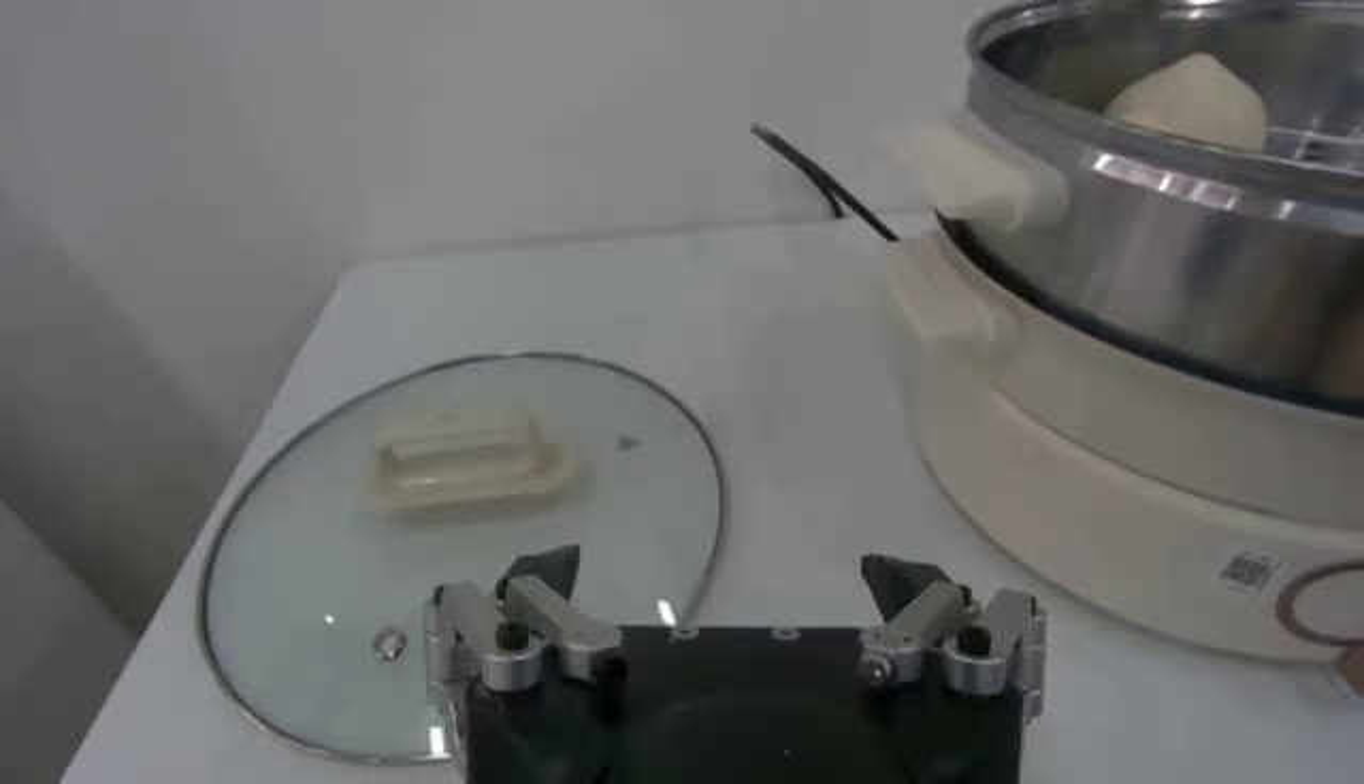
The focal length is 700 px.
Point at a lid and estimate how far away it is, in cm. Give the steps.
Position in the image: (325, 569)
Endpoints: (218, 676), (690, 416)
Apparent span = sqrt((690 - 218)^2 + (676 - 416)^2) = 539 px
Actual span: about 28.5 cm
Depth = focal length * actual span / apparent span = 700 * 28.5 / 539 = 37.0 cm
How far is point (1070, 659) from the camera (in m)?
0.33
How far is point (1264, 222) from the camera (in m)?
0.23
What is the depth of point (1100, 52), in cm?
37.4
